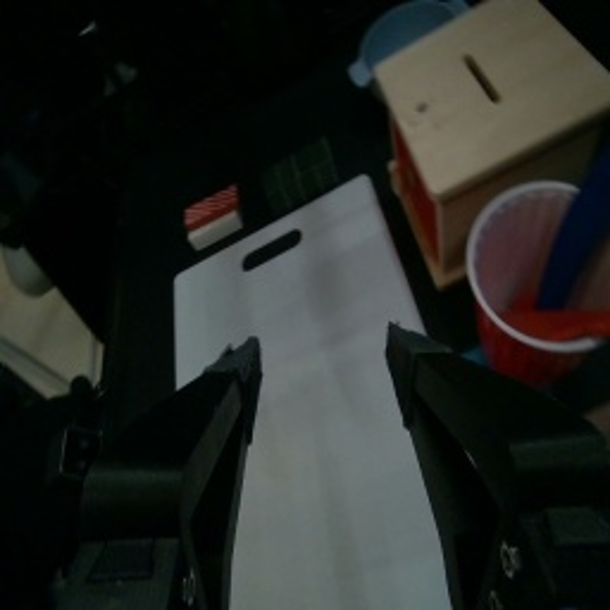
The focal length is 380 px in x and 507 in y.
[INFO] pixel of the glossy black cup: not in the image
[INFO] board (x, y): (332, 442)
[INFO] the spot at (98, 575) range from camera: 6.7 cm
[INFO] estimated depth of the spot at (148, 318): 50.9 cm
